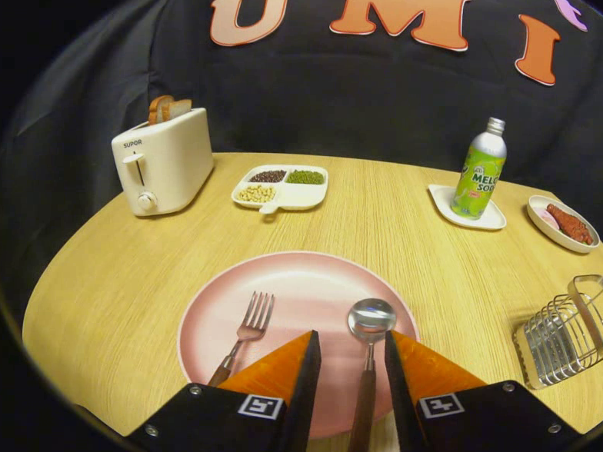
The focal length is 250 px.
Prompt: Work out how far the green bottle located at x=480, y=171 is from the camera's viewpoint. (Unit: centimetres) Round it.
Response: 30 cm

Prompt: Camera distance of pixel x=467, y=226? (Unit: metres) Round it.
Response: 0.34 m

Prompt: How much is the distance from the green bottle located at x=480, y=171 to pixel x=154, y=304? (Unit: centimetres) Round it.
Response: 47 cm

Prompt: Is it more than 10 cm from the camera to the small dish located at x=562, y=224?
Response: yes

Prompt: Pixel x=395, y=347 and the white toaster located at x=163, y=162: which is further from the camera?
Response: the white toaster located at x=163, y=162

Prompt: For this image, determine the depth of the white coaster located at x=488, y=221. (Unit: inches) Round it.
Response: 13 in

